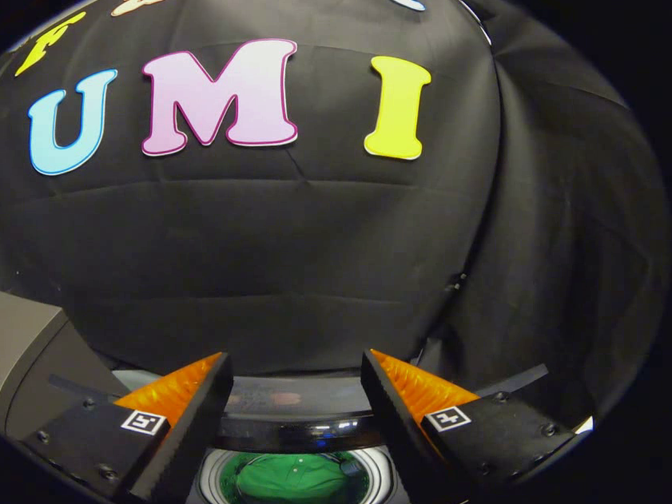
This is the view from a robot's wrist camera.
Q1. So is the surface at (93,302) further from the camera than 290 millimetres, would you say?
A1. Yes.

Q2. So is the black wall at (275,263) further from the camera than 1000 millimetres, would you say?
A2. No.

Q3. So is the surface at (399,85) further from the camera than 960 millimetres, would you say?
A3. No.

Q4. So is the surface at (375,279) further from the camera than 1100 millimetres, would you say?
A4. No.

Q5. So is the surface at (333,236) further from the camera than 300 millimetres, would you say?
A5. Yes.

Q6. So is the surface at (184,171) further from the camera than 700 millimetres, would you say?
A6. No.

